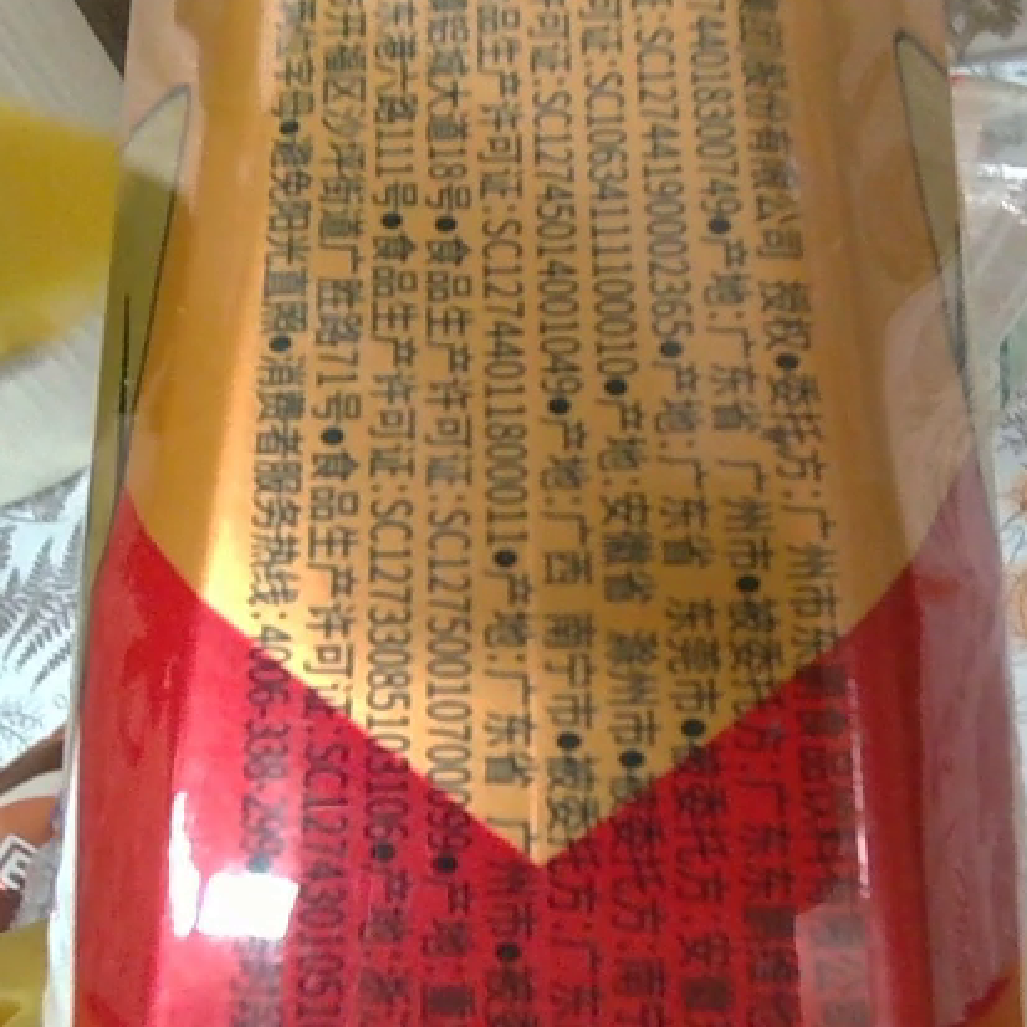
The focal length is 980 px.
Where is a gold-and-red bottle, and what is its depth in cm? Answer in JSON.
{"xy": [558, 588], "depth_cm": 5.2}
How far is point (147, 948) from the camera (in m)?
0.048
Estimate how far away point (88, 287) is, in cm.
13.8
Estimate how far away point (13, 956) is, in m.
0.068
